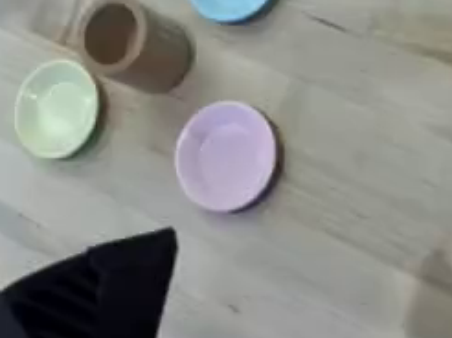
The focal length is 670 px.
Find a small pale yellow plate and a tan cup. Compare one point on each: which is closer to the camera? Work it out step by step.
Small pale yellow plate: pixel (56, 105), depth ≈ 53.7 cm
Tan cup: pixel (135, 48), depth ≈ 45.4 cm
Compare the depths: 45.4 < 53.7
Answer: tan cup
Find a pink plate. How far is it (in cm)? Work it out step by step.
Pixel: (228, 153)
Edge pixels: (226, 101), (226, 212)
Span in pixels = 212 − 101 = 111 px
Real span ≈ 7.9 cm
Depth = focal length × real span ÷ span in pixels = 670 × 7.9 ÷ 111 = 47.7 cm
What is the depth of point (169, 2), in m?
0.519
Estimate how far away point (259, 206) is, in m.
0.474
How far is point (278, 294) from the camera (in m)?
0.461
